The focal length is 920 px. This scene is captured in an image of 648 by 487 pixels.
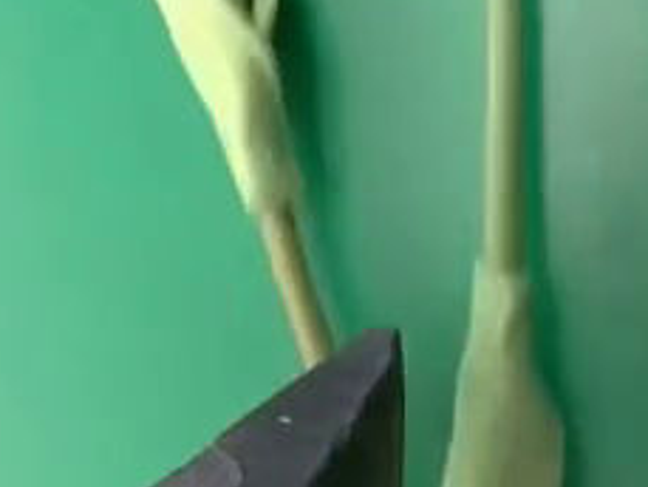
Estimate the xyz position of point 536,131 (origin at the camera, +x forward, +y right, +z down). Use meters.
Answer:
(0.115, 0.027, -0.014)

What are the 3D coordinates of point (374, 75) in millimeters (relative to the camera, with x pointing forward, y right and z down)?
(125, 7, -23)

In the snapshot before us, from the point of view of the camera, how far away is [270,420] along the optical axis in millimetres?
81

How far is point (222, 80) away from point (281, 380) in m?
0.042

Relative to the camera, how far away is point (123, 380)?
14.4cm

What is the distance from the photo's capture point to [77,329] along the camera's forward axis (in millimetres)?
147

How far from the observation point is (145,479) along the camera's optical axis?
5.60 inches

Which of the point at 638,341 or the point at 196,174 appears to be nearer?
the point at 638,341

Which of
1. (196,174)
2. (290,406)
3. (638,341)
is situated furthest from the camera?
(196,174)

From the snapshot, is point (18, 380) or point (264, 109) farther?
point (18, 380)

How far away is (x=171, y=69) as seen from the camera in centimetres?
13.8

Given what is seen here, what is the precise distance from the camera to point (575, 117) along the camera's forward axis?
11.3cm

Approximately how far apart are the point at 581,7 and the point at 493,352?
4.5 centimetres

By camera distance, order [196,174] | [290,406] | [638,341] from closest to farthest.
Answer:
[290,406]
[638,341]
[196,174]

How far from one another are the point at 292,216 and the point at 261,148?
0.41 inches

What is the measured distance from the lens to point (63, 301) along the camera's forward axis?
148 mm

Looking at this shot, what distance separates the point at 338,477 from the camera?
0.074 meters

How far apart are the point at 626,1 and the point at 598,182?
0.076ft

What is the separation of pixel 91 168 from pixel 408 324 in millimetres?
55

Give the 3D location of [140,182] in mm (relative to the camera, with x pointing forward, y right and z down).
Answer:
(141, -27, -9)

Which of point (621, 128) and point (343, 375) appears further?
point (621, 128)

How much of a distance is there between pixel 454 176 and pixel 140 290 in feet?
0.169

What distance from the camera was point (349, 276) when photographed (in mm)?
127
